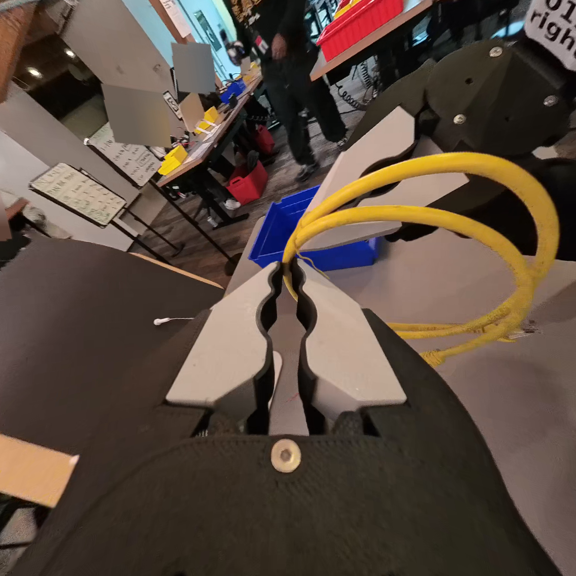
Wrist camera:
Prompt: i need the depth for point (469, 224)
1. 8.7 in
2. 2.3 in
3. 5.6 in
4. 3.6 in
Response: 4

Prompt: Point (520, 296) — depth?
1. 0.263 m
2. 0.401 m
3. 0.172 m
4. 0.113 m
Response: 4

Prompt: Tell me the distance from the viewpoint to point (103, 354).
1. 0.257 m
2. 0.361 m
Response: 2

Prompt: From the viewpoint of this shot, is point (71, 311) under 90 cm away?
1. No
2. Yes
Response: 2

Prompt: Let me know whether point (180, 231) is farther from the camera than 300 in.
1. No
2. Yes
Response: 1

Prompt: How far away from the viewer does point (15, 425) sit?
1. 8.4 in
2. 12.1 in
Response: 2

